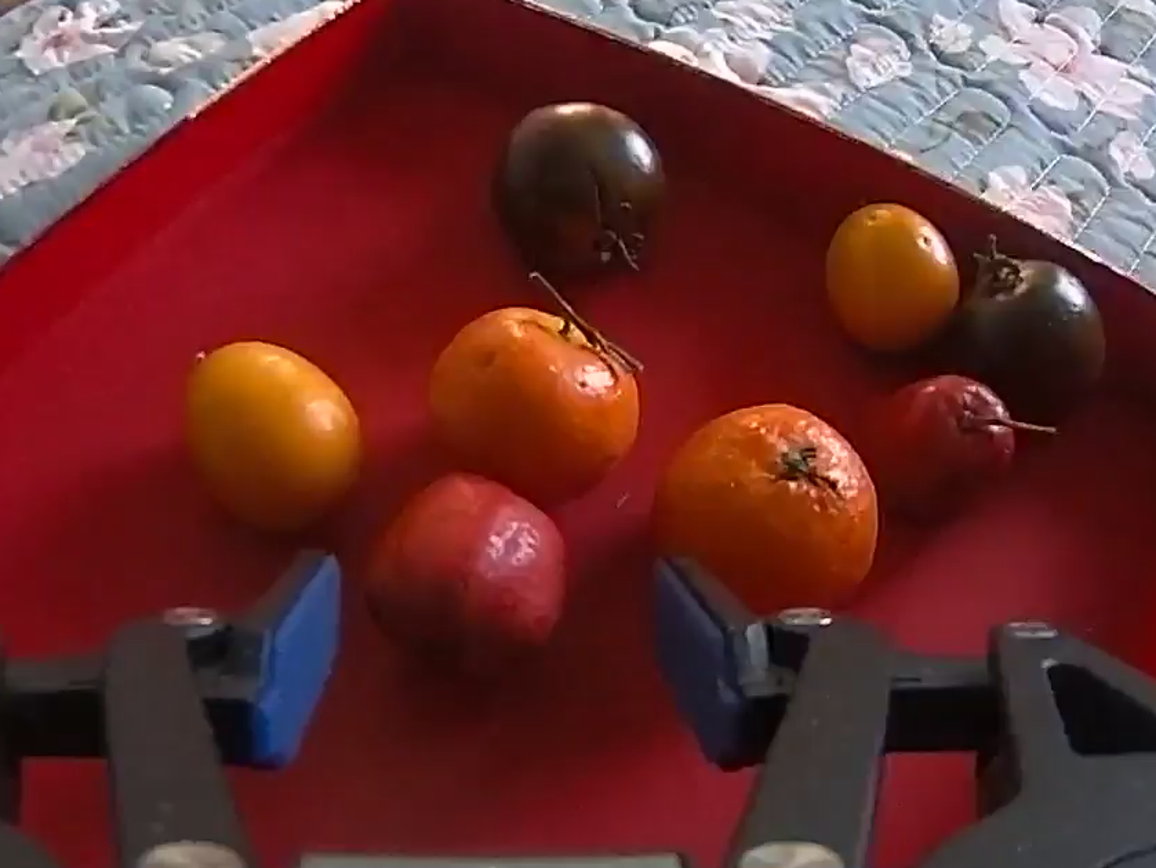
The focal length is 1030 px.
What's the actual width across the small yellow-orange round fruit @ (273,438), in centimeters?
Something like 3.3 centimeters.
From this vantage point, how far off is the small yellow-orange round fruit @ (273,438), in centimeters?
Approximately 17.8 centimeters.
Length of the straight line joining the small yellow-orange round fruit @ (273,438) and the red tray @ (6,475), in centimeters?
They're about 6.3 centimeters apart.
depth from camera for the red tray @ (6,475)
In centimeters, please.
19.1 centimeters.
